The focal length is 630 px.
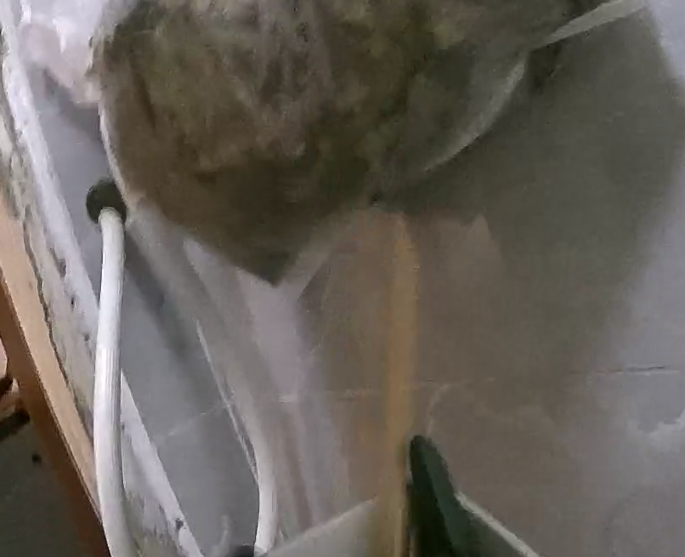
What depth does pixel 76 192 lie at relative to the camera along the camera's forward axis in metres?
0.534

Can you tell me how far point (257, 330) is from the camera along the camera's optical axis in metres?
0.536

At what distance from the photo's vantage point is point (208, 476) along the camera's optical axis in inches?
22.16

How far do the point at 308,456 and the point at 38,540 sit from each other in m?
0.520

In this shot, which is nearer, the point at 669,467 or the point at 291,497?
the point at 669,467

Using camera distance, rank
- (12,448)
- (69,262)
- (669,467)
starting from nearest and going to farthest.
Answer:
(669,467), (69,262), (12,448)

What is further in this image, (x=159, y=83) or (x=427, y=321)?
(x=427, y=321)

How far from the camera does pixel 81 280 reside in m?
0.530

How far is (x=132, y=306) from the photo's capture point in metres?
0.551

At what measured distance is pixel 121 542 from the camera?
0.379m

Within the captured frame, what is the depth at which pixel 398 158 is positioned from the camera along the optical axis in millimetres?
276

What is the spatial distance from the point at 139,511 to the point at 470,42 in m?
0.481

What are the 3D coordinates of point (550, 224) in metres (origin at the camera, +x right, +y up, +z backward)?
(0.109, 0.031, -0.324)

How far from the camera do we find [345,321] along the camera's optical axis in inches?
18.07

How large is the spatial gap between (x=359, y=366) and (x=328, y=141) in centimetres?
24.0

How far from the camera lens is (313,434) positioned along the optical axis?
0.525 m

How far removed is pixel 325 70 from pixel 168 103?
0.235 ft

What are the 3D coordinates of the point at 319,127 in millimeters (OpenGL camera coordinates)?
(-9, 61, -249)

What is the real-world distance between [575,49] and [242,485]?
47.8cm

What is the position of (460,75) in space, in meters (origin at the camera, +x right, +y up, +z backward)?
(0.046, 0.083, -0.244)

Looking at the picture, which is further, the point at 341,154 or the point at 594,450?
the point at 594,450

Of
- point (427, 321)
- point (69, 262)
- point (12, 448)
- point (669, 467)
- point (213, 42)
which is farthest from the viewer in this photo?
point (12, 448)

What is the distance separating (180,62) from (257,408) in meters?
0.320
